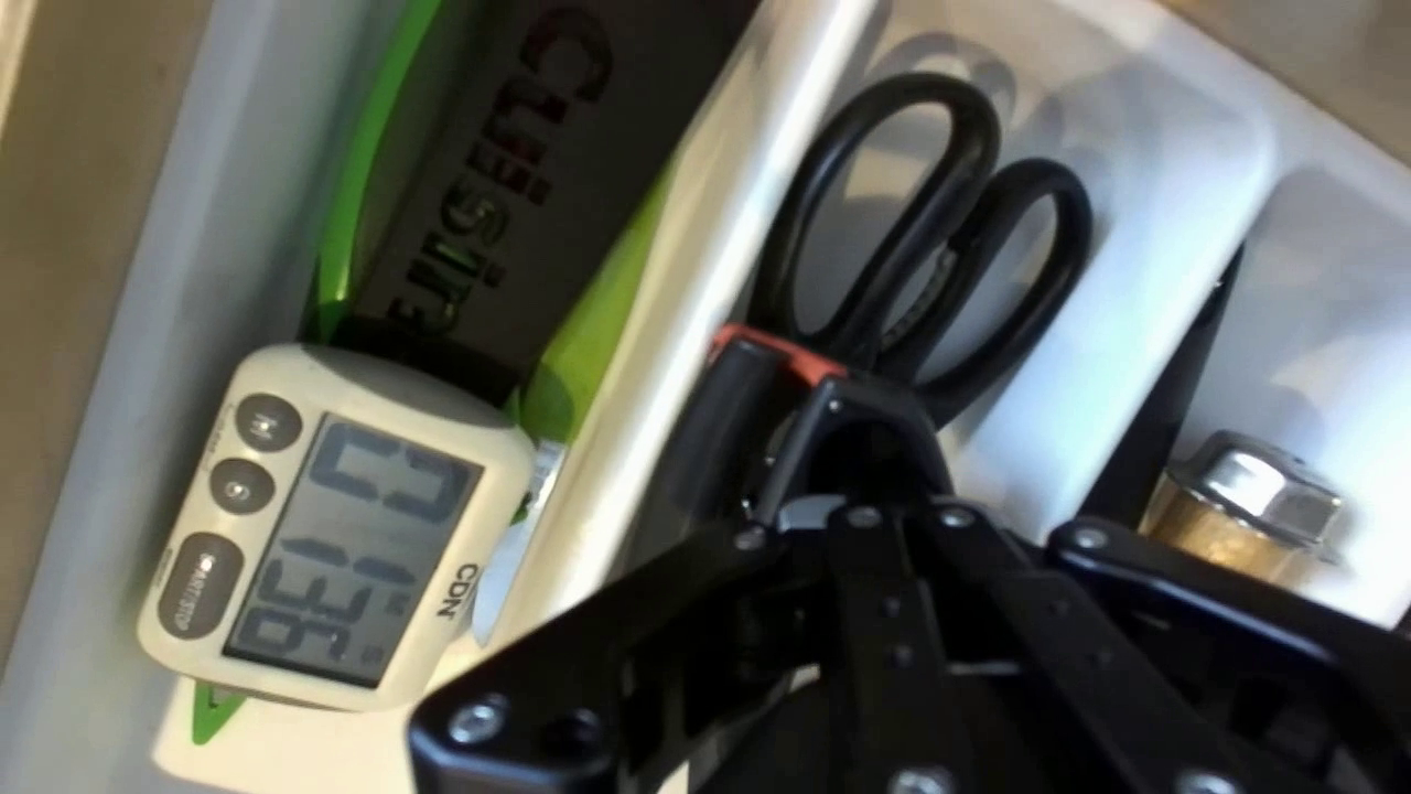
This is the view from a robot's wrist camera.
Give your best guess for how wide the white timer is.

Approximately 62 millimeters.

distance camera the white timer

Estimated at 175 millimeters.

